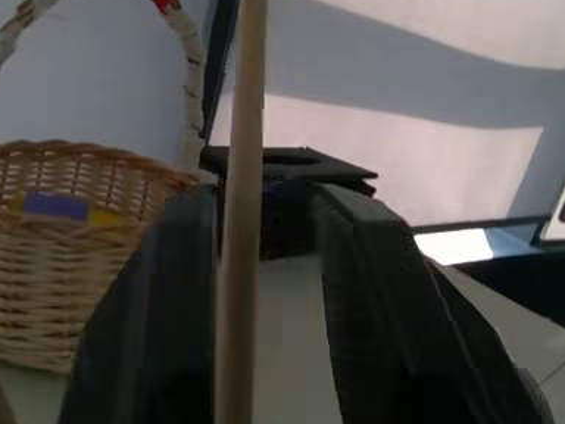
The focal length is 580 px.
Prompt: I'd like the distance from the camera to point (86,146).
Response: 50.6 centimeters

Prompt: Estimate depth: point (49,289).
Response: 34.8 centimeters

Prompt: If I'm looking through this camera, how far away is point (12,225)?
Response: 33.7 centimeters

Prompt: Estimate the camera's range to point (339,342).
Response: 8.7 centimeters

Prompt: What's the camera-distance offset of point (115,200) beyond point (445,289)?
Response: 44.1 centimeters

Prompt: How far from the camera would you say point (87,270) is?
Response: 35.0 centimeters

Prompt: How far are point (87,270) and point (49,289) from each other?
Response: 2.6 centimeters

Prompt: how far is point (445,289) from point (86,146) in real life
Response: 47.6 centimeters

